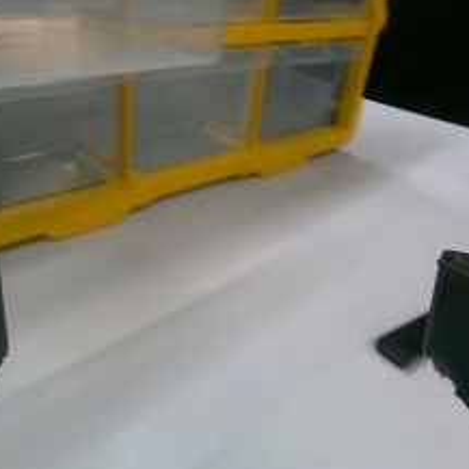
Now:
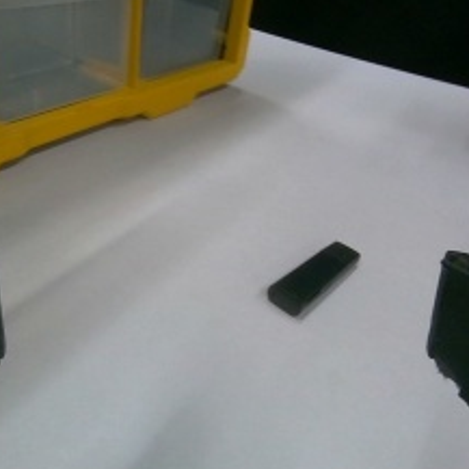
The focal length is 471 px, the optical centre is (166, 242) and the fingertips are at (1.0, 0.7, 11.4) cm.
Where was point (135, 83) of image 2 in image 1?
[252, 144]
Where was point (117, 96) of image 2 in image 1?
[235, 155]
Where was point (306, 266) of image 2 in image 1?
[416, 323]
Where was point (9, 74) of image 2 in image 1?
[141, 133]
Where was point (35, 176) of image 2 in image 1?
[161, 221]
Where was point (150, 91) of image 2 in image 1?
[264, 152]
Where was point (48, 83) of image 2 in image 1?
[172, 141]
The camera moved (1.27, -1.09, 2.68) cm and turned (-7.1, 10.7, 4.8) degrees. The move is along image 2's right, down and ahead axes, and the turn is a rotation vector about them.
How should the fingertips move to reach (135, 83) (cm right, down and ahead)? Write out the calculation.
Match in image 1: (252, 144)
Lens distortion: small
Without the rotation = (252, 144) rotated by (7.1, -10.7, -4.8) degrees = (153, 80)
Parallax in x = 153 − 135 = 18 px
Pixels from centre = 153 − 166 = -13 px
Depth = (focal length × move right − pixels from centre × move ahead) ÷ parallax = (471 × 1.27 − (-13) × 2.68) ÷ 18 = (598.17 − (-34.84)) ÷ 18 = 633.01 ÷ 18 = 35.2 cm
Right of the camera = (x − centre x) × depth ÷ focal length = (135 − 166) × 35.2 ÷ 471 = -2.3 cm
Down from the camera = (y − centre y) × depth ÷ focal length = (83 − 242) × 35.2 ÷ 471 = -11.9 cm
Offset = (right, down, depth) − fingertips = (-2.3, -11.9, 35.2) − (1.0, 0.7, 11.4) = (-3.3, -12.6, 23.8) cm
Between the fingers? no
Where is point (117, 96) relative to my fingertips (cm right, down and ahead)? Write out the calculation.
Match in image 1: (235, 155)
Lens distortion: small
Without the rotation = (235, 155) rotated by (7.1, -10.7, -4.8) degrees = (137, 92)
Parallax in x = 137 − 117 = 20 px
Pixels from centre = 137 − 166 = -29 px
Depth = (focal length × move right − pixels from centre × move ahead) ÷ parallax = (471 × 1.27 − (-29) × 2.68) ÷ 20 = (598.17 − (-77.72)) ÷ 20 = 675.89 ÷ 20 = 33.8 cm
Right of the camera = (x − centre x) × depth ÷ focal length = (117 − 166) × 33.8 ÷ 471 = -3.5 cm
Down from the camera = (y − centre y) × depth ÷ focal length = (96 − 242) × 33.8 ÷ 471 = -10.5 cm
Offset = (right, down, depth) − fingertips = (-3.5, -10.5, 33.8) − (1.0, 0.7, 11.4) = (-4.5, -11.2, 22.4) cm
Between the fingers? no
